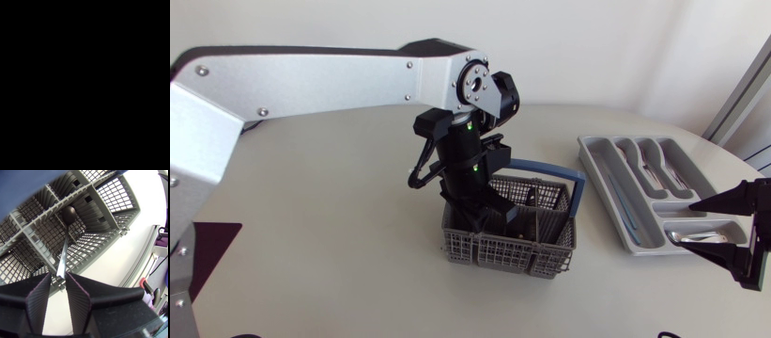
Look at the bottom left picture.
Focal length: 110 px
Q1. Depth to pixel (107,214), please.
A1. 15.0 centimeters

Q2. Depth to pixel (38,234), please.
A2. 19.7 centimeters

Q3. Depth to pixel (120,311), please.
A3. 4.0 centimeters

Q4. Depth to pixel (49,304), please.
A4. 24.0 centimeters

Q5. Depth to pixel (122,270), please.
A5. 31.3 centimeters

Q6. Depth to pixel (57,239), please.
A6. 21.5 centimeters

